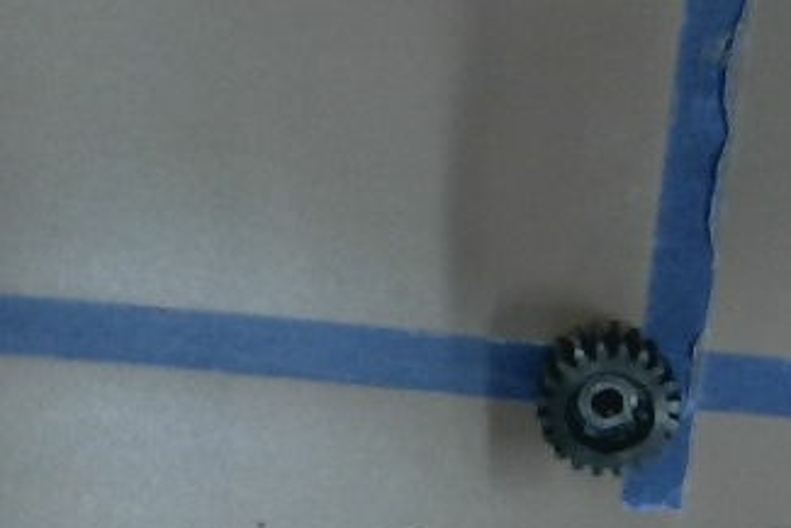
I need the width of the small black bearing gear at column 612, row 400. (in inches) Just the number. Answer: 0.8
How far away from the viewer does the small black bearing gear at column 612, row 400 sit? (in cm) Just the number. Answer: 17.4
